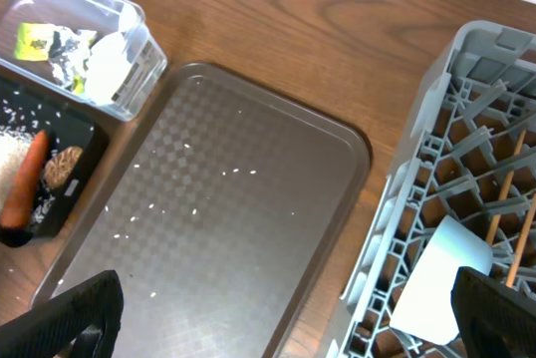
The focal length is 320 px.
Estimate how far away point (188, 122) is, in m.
0.440
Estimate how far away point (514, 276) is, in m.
0.351
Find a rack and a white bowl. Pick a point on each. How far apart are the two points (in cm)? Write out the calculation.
Rack: at (440, 150), depth ≈ 38.9 cm
White bowl: at (435, 279), depth ≈ 25.4 cm
Gap across the image ≈ 13.3 cm
Depth gap = 38.9 − 25.4 = 13.5 cm
Straight-line distance = √(gap across the image² + depth gap²) = √(13.3² + 13.5²) = 19.0 cm
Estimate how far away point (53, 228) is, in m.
0.415
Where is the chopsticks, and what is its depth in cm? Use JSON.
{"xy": [506, 184], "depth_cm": 36.9}
